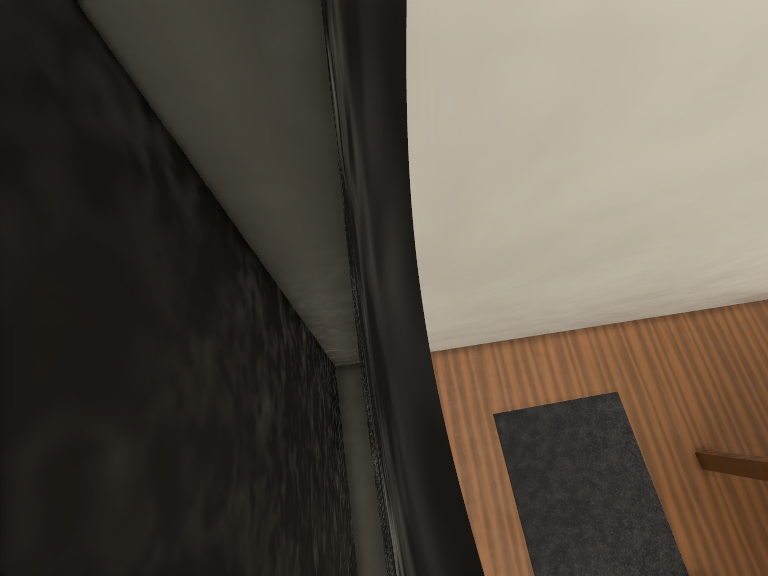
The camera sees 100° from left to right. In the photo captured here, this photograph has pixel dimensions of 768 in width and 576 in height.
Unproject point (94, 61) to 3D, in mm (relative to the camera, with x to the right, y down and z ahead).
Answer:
(-125, -98, 138)

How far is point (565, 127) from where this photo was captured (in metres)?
0.24

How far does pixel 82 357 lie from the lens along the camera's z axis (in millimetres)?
113

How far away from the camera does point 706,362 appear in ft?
4.63

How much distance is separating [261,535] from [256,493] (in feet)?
0.11

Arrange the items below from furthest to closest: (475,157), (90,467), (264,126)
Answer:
(475,157), (264,126), (90,467)

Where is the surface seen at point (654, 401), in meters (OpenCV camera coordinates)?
(1.131, 0.474, 1.339)

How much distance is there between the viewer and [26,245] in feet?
0.32

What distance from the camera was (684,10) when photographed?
17.4cm

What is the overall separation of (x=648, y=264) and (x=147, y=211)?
798 millimetres

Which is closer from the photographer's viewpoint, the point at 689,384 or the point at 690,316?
the point at 689,384

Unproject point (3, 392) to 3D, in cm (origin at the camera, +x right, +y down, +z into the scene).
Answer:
(-10.3, 2.8, 8.7)

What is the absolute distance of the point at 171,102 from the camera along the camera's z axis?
6.95 inches

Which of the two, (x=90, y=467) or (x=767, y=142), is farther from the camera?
(x=767, y=142)

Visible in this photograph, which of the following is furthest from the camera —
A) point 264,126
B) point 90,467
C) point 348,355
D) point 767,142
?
point 348,355

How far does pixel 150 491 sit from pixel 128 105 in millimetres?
181

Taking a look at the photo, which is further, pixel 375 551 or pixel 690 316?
pixel 690 316

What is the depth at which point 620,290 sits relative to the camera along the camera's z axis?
2.684ft

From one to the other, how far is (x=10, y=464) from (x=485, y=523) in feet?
4.63

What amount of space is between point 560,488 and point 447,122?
1.45 metres

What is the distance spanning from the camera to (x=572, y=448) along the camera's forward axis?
49.34 inches

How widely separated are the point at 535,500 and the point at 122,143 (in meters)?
1.50

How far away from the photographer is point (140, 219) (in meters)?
0.16
